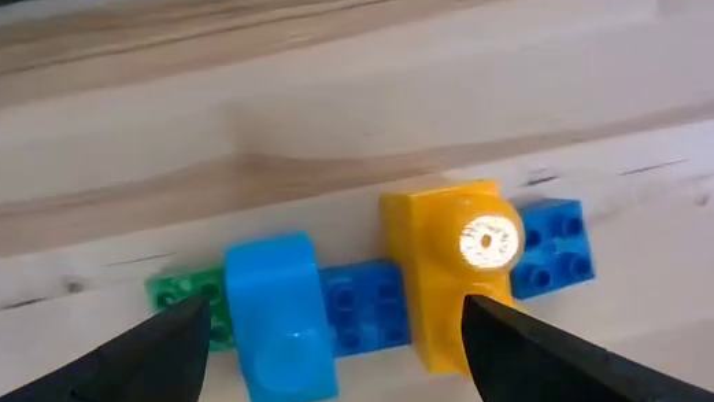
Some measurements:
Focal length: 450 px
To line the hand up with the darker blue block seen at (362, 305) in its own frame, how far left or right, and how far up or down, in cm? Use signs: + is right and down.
(1.4, 2.7)

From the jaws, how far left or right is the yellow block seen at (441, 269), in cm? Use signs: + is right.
3.8

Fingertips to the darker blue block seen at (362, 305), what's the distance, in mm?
64

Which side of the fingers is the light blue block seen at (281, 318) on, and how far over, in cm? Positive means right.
-1.6

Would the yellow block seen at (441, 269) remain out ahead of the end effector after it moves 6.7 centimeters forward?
no

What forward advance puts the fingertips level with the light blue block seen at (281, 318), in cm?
2.9

